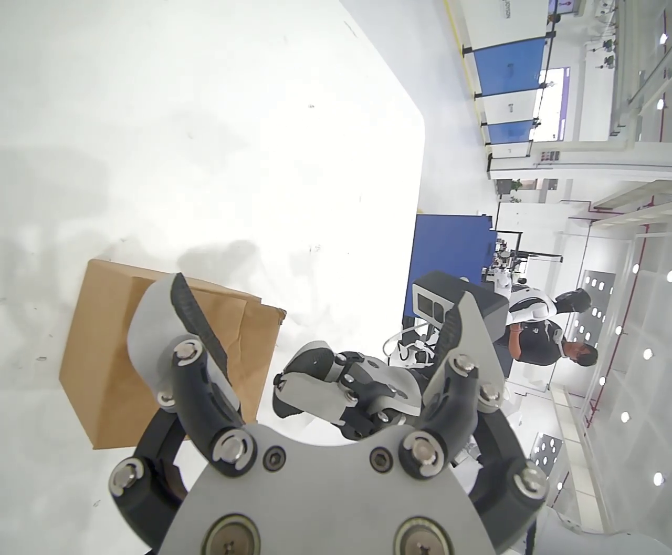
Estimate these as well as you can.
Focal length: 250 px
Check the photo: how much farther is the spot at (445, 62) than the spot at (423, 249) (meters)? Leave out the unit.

1.26

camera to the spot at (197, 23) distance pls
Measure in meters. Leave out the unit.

0.18

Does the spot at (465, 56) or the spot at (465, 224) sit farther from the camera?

spot at (465, 56)

